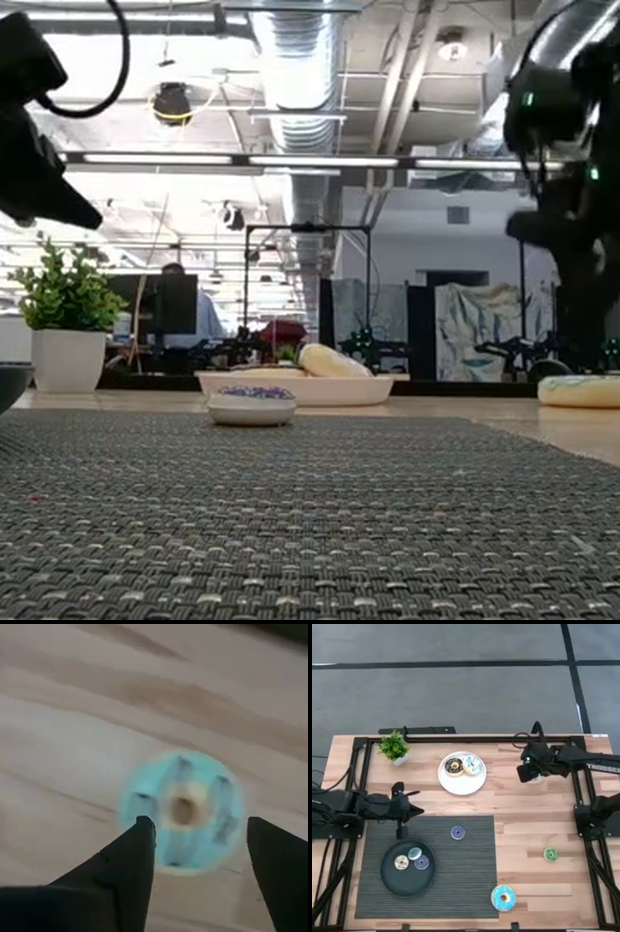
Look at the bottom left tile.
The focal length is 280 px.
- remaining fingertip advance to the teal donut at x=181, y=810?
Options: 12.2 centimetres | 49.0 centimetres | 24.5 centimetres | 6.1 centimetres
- 6.1 centimetres
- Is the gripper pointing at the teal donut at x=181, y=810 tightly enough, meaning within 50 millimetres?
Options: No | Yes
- Yes
